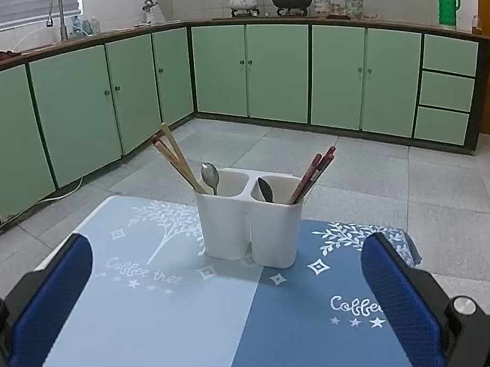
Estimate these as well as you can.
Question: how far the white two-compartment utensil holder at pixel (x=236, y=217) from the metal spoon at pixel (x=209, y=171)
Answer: 8.3 cm.

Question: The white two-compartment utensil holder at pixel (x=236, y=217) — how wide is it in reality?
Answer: 14.1 cm.

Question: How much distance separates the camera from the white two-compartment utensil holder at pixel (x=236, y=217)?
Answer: 44.8 cm.

